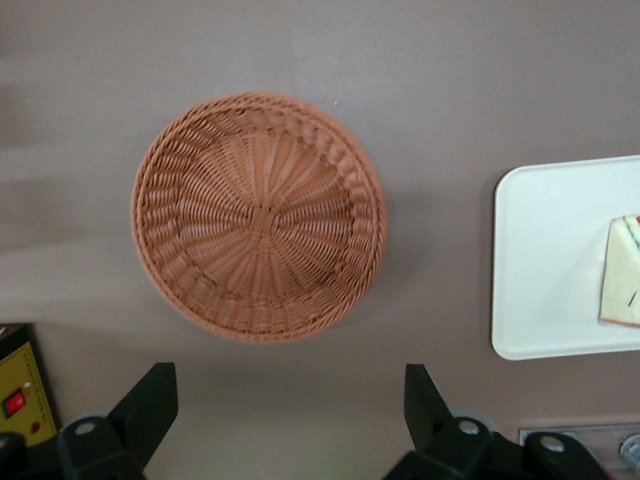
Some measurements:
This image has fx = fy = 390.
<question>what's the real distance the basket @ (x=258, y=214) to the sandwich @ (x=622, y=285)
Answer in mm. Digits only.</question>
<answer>458</answer>
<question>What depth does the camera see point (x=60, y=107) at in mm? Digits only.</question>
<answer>460</answer>
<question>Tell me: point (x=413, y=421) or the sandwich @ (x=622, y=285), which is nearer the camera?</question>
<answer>point (x=413, y=421)</answer>
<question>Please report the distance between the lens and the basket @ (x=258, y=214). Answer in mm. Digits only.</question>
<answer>477</answer>
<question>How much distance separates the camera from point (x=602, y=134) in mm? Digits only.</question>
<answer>460</answer>
